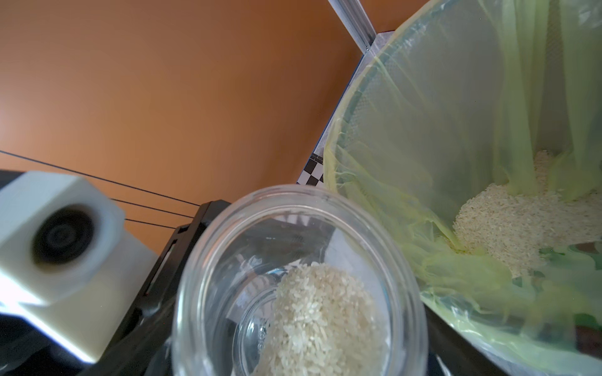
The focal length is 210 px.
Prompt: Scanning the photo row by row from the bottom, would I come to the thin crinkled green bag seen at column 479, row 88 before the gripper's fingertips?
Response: no

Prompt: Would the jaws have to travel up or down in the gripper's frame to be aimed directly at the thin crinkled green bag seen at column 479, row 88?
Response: up

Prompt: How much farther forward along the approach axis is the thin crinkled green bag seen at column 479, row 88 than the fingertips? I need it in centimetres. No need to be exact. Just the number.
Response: 17

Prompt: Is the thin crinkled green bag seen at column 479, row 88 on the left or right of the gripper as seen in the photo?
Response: right

